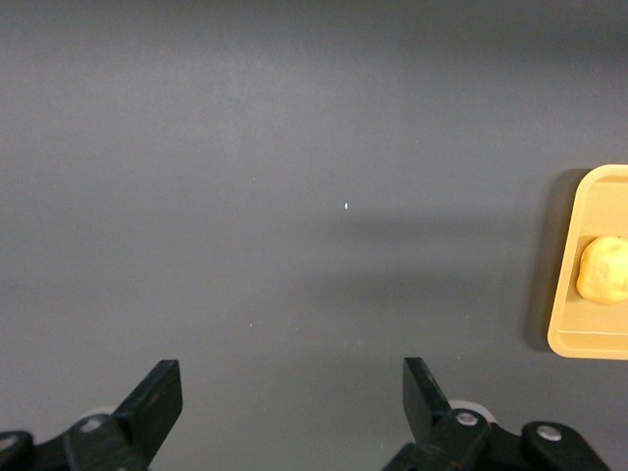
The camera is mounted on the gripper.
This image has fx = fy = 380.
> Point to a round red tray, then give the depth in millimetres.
I can't see the round red tray here.
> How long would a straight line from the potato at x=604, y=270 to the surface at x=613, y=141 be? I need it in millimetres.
I get 163 mm.
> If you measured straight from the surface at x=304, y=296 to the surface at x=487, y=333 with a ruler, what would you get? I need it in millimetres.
My estimate is 268 mm.
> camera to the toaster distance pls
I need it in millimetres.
I can't spot any toaster.
